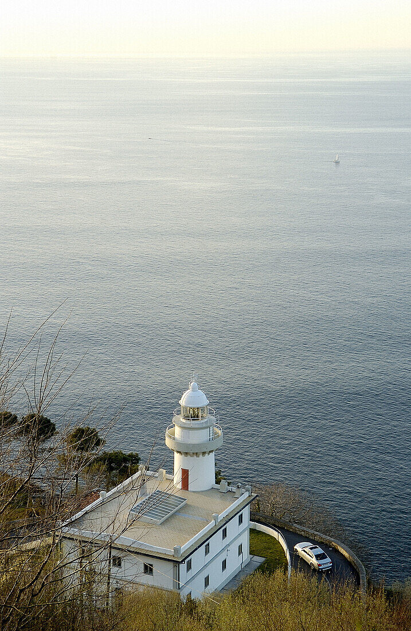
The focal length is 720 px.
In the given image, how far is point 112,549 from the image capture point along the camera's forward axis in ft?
105

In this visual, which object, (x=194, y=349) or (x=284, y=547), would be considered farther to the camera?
(x=194, y=349)

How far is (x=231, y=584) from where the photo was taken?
117 feet

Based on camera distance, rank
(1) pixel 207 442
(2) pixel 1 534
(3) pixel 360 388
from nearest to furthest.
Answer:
(2) pixel 1 534, (1) pixel 207 442, (3) pixel 360 388

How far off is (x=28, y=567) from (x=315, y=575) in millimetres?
25655

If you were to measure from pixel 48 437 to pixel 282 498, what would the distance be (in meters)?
18.9

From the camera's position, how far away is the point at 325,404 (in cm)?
6644

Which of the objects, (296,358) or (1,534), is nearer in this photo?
(1,534)

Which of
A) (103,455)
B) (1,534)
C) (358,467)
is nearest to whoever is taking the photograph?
(1,534)

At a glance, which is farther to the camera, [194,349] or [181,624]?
[194,349]

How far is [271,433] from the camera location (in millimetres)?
61938

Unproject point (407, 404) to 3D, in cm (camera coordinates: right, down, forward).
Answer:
(1860, 816, 6619)

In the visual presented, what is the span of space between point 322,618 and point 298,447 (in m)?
36.2

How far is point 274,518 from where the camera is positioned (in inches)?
1758

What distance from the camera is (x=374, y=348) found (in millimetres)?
78000

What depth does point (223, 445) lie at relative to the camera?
60875 mm

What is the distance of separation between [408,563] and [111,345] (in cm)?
4145

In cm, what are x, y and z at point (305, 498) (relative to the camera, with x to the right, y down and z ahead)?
(744, 1353, 5322)

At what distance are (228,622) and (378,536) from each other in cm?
2782

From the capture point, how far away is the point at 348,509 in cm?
5212

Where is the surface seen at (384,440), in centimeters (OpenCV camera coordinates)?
(1513, 1056, 6053)

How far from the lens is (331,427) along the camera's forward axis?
206ft

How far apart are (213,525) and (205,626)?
342 inches
